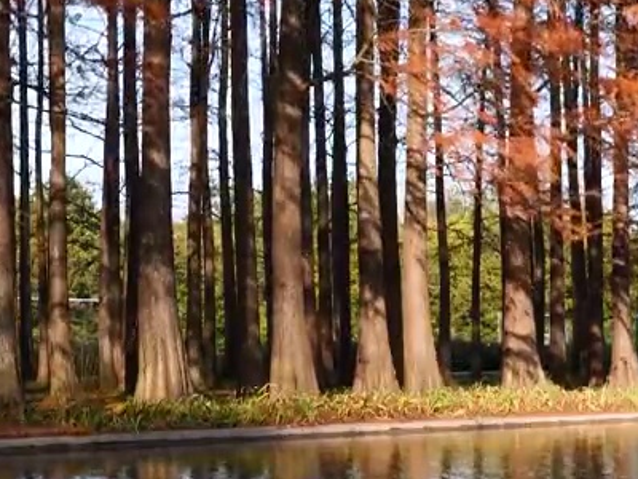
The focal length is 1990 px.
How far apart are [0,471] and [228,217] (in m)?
22.9

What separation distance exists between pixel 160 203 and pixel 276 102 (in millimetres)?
4072

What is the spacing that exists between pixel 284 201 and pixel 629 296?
9393 mm

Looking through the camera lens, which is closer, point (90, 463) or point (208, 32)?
point (90, 463)

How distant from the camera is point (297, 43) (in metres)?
34.0

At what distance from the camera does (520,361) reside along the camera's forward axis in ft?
119

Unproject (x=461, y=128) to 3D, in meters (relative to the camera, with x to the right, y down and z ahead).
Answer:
(2.43, -1.88, 33.95)

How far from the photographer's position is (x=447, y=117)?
34.1m

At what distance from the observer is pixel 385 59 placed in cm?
3515

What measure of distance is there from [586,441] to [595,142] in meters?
11.8

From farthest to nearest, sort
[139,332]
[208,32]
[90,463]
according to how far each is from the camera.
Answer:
[208,32] > [139,332] > [90,463]

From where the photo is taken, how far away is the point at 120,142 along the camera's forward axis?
4243 cm

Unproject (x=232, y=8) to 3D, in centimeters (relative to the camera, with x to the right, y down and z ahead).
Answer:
(-182, -483, 4231)

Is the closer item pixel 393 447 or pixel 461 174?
pixel 393 447

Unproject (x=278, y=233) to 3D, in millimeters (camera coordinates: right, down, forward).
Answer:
(-677, -89, 33447)

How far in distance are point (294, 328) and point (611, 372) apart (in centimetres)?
1021

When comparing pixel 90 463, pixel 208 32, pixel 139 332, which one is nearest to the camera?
pixel 90 463

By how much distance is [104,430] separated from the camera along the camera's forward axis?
27257mm

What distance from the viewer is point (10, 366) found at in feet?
94.0

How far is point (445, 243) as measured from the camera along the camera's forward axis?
152 feet

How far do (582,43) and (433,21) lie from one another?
2.63 meters

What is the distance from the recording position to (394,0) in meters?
36.0
